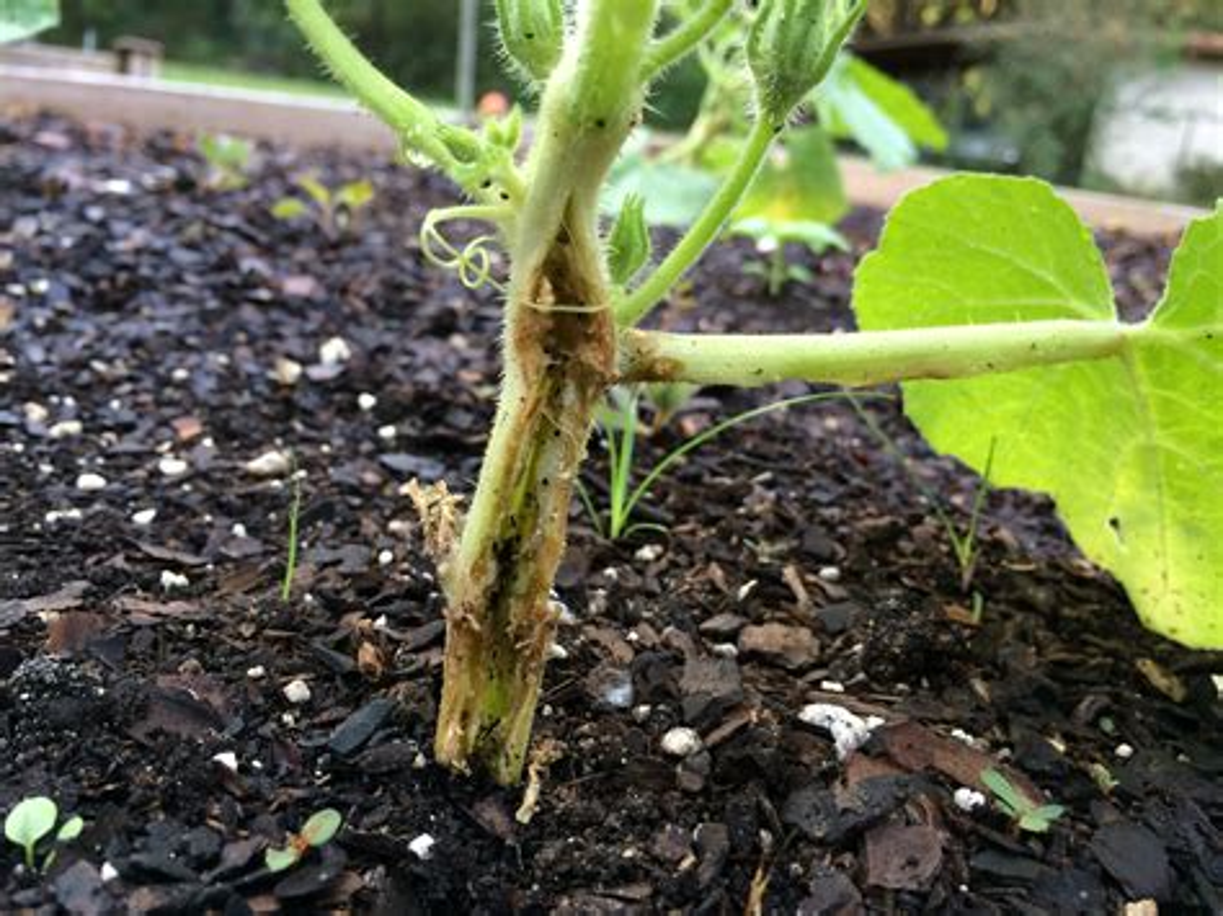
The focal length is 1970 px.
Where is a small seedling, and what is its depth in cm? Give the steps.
Pixel: (628, 445)
Opposite edges: (579, 494), (860, 396)
Span in pixels = sqrt((860 - 579)**2 + (494 - 396)**2) = 298 px
Physical span ~ 6.8 cm
Distance from the camera = focal length * physical span / span in pixels = 1970 * 6.8 / 298 = 45.0 cm
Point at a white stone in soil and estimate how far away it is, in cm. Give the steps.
Pixel: (839, 726)
Opposite edges: (803, 710), (868, 736)
Span in pixels = sqrt((868 - 803)**2 + (736 - 710)**2) = 70 px
Physical span ~ 1.3 cm
Distance from the camera = focal length * physical span / span in pixels = 1970 * 1.3 / 70 = 36.6 cm
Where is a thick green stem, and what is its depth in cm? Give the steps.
Pixel: (865, 352)
Opposite edges: (623, 362), (1139, 331)
Span in pixels = sqrt((1139 - 623)**2 + (362 - 331)**2) = 517 px
Physical span ~ 8.7 cm
Distance from the camera = focal length * physical span / span in pixels = 1970 * 8.7 / 517 = 33.2 cm
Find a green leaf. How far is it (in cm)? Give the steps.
Pixel: (798, 184)
Opposite edges: (736, 218), (834, 150)
Span in pixels = sqrt((834 - 736)**2 + (218 - 150)**2) = 119 px
Physical span ~ 4.3 cm
Distance from the camera = focal length * physical span / span in pixels = 1970 * 4.3 / 119 = 71.2 cm
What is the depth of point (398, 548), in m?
0.403
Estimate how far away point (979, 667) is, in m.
0.387
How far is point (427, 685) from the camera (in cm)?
35.6
